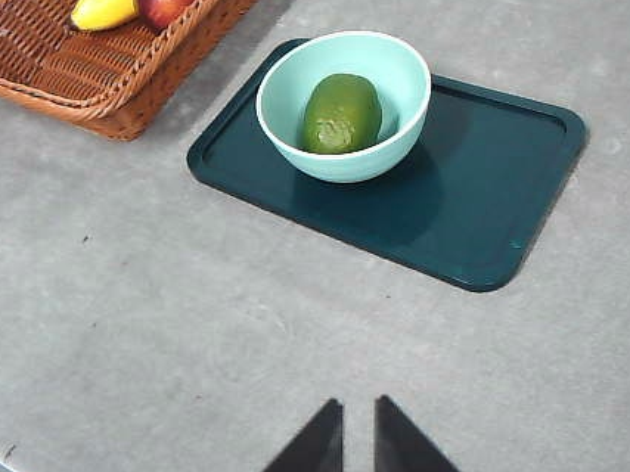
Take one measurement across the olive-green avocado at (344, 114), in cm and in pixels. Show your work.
True span ≈ 5.3 cm
Endpoints: (304, 114), (381, 114)
Span in pixels = 381 − 304 = 77 px
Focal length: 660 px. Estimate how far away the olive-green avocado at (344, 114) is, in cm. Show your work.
Depth = focal length × true span ÷ span in pixels = 660 × 5.3 ÷ 77 = 45.4 cm
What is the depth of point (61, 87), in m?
0.575
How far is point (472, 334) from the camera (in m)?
0.403
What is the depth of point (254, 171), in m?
0.497
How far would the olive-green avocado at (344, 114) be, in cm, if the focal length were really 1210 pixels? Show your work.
Depth = focal length × true span ÷ span in pixels = 1210 × 5.3 ÷ 77 = 83.3 cm
